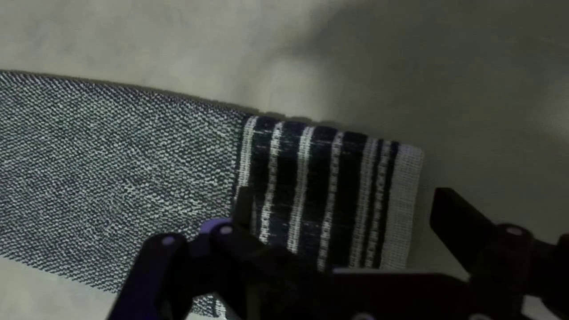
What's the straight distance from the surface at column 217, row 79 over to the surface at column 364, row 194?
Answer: My estimate is 13.7 centimeters.
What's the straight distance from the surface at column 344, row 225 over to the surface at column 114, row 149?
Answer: My estimate is 17.6 centimeters.
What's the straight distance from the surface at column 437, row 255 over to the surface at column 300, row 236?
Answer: My estimate is 8.4 centimeters.
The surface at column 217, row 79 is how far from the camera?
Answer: It's roughly 24.6 centimeters from the lens.
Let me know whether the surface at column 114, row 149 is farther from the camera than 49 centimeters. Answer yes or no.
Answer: no
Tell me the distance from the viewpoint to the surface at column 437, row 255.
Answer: Roughly 19.8 centimeters.
